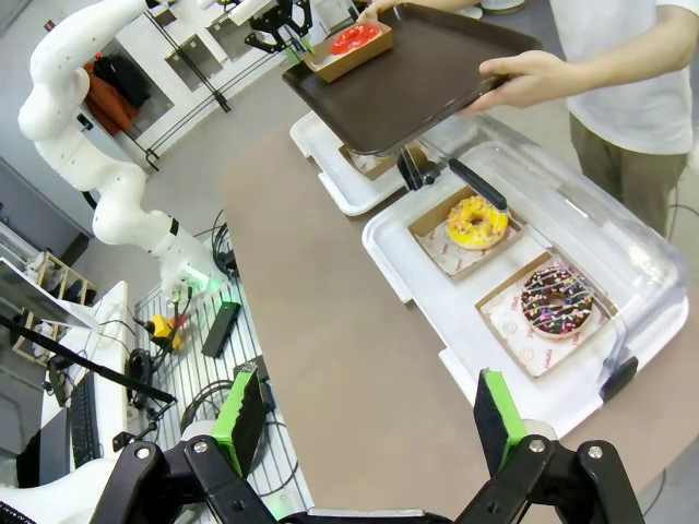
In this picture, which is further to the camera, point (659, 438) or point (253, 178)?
point (253, 178)

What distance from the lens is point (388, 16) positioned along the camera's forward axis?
64.5 cm

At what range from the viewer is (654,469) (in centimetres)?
30.8

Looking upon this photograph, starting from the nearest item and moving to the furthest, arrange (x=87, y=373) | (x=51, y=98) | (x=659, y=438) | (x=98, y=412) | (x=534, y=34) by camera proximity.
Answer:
(x=659, y=438) → (x=51, y=98) → (x=98, y=412) → (x=87, y=373) → (x=534, y=34)

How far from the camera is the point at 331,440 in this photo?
20.50 inches

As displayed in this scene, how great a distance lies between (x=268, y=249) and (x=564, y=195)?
1.878 ft

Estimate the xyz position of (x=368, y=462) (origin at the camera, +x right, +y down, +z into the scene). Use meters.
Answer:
(0.024, 0.254, 0.481)

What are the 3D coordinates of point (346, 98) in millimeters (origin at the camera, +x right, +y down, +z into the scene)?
(-5, -260, 563)

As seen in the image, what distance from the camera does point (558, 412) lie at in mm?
386

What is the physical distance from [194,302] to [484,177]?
2.728 ft

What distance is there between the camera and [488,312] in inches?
19.85

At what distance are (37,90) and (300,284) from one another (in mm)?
686

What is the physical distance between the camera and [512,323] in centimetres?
48.5

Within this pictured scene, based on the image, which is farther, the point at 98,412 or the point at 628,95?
the point at 98,412

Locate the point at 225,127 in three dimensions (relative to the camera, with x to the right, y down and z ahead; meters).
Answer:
(-1.064, -1.219, 3.116)

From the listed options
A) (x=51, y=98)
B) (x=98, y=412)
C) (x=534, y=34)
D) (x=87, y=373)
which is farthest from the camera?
(x=534, y=34)

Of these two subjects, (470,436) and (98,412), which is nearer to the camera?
(470,436)

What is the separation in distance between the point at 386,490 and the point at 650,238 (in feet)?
1.55

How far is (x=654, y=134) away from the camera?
0.51 m

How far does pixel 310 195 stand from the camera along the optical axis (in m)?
0.84

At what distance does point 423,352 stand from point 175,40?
3571 mm

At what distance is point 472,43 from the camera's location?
0.50m

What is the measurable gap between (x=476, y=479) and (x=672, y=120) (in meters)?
0.62
